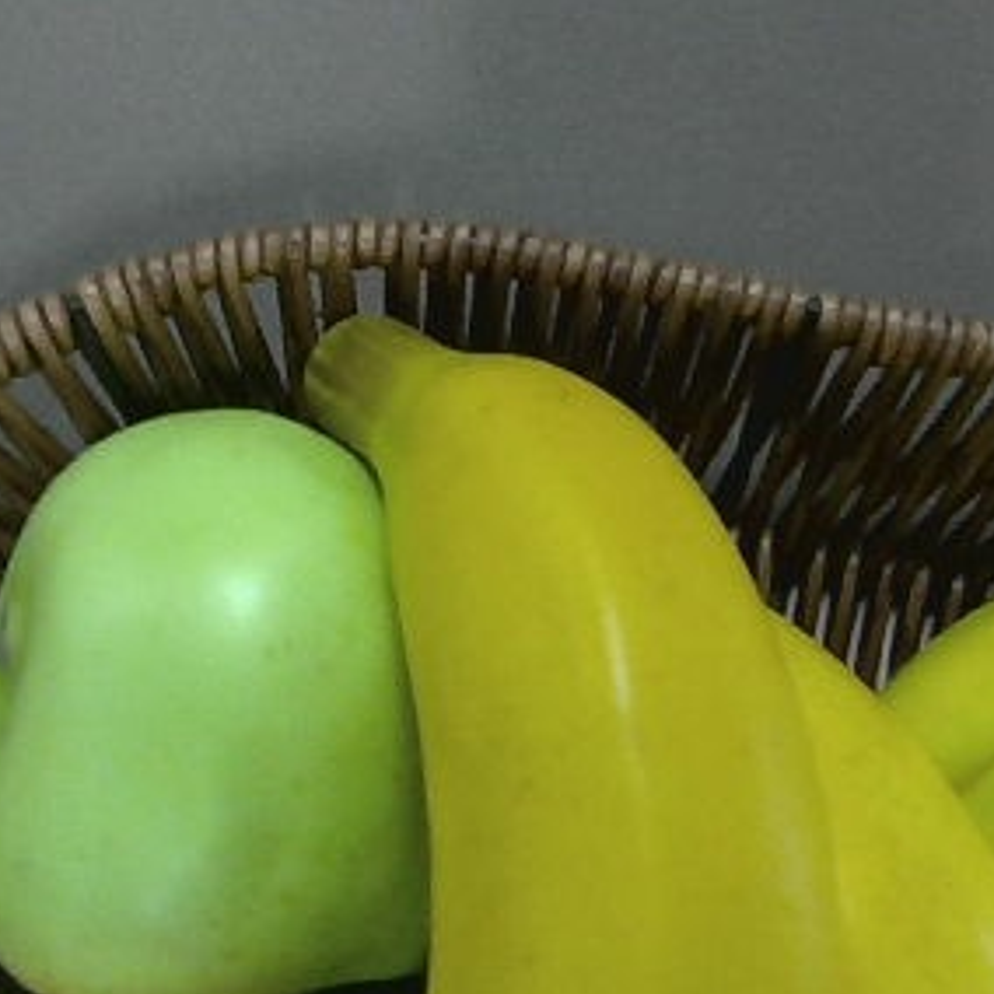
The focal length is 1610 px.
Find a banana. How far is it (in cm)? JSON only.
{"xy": [631, 967], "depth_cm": 14.6}
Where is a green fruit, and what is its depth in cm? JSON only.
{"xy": [180, 799], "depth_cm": 18.2}
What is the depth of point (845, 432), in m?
0.24
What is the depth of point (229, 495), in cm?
19.7
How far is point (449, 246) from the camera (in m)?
0.22
